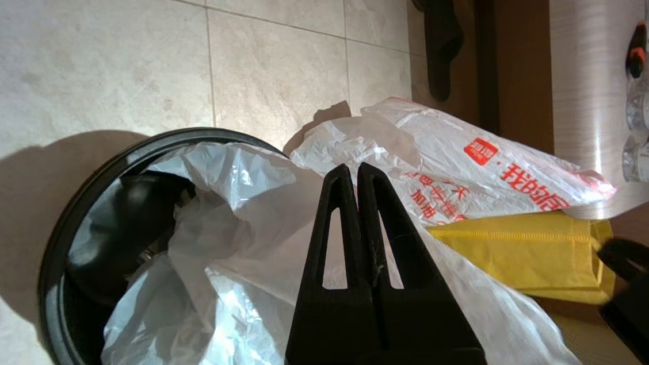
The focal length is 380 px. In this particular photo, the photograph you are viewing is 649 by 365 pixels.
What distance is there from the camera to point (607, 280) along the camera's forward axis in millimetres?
687

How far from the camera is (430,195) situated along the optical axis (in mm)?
560

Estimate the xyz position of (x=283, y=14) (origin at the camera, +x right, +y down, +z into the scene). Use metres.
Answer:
(-0.073, -0.302, 0.680)

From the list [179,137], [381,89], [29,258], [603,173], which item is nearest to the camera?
[179,137]

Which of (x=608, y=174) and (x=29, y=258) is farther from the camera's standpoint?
(x=608, y=174)

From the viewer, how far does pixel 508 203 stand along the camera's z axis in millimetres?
504

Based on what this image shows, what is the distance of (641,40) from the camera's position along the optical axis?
2.239 feet

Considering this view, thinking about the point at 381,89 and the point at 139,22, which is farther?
the point at 381,89

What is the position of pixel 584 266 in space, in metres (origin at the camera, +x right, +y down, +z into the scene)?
(0.438, 0.142, 0.628)

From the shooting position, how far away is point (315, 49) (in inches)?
28.40

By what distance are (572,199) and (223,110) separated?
20.09 inches

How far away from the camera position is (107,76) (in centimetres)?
50.5

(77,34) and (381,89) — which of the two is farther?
(381,89)

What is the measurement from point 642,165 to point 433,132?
0.381 m

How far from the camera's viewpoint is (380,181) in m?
0.120

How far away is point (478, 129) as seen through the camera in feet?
1.757

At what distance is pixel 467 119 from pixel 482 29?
262mm

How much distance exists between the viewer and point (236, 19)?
62.1 centimetres

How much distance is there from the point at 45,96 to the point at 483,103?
1.003 m

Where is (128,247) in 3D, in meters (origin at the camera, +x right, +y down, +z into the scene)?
(-0.263, 0.087, 0.498)

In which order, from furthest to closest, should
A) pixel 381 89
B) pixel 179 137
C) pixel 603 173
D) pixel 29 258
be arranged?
pixel 381 89
pixel 603 173
pixel 29 258
pixel 179 137

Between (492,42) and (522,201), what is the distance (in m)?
0.715

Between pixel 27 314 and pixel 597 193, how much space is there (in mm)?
719
